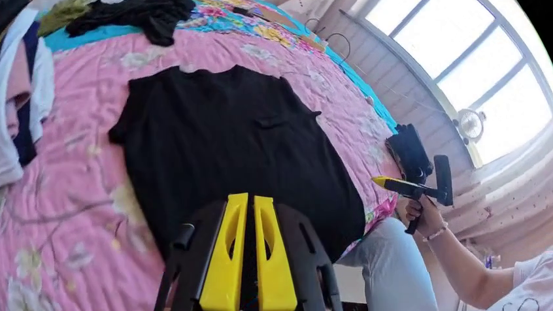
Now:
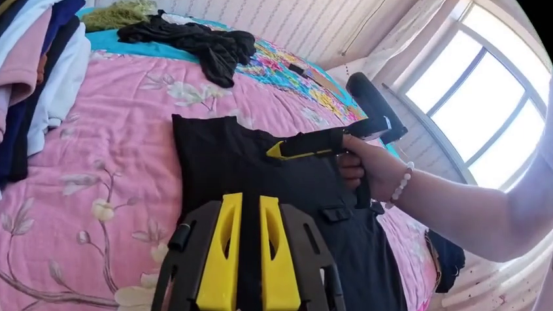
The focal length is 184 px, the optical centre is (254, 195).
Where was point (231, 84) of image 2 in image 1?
[171, 42]
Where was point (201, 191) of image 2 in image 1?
[156, 122]
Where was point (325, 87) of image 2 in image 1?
[274, 21]
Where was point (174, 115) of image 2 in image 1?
[129, 81]
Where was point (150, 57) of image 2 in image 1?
[101, 41]
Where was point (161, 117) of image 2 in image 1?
[120, 83]
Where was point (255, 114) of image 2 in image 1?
[195, 60]
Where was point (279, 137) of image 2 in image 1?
[217, 73]
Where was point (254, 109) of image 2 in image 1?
[194, 56]
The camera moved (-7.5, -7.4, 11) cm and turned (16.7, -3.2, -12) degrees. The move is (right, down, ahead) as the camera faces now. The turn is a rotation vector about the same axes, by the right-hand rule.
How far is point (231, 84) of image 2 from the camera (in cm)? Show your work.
Same point in image 1: (171, 42)
Lens distortion: too large to triangulate
Depth by eye ≈ 42.9 cm
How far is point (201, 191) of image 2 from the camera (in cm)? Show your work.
Same point in image 1: (156, 122)
Lens distortion: too large to triangulate
Depth by eye ≈ 23.8 cm
